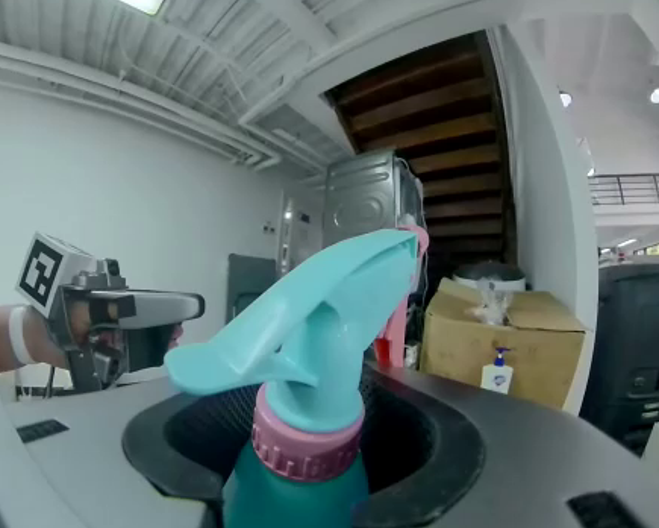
The range from the camera to point (453, 97) is 1.31 metres.
Point (388, 81) is at a depth of 1.38 metres.
Seen from the camera, point (467, 96) lies at a depth of 1.25 metres.
By my estimate, point (480, 87) is 1.18 metres from the camera.
Measured from the camera, the farther of point (421, 53) and point (143, 178) is point (143, 178).
By my estimate, point (415, 204) is 1.40 metres from the camera.
